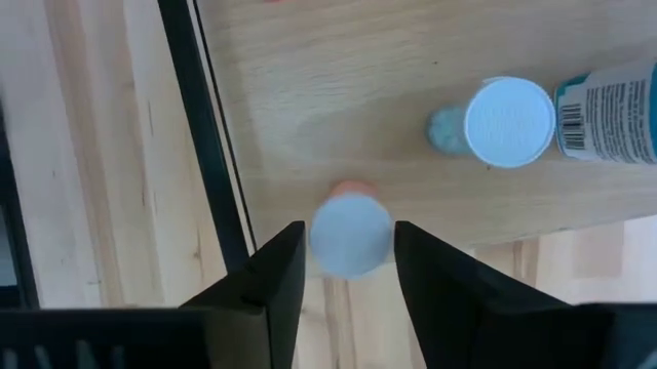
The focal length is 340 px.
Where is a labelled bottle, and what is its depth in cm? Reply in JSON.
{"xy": [616, 97], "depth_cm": 11.4}
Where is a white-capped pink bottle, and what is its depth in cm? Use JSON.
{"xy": [349, 236], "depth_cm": 10.5}
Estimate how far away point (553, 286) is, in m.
0.315
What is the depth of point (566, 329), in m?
0.043
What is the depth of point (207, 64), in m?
0.163
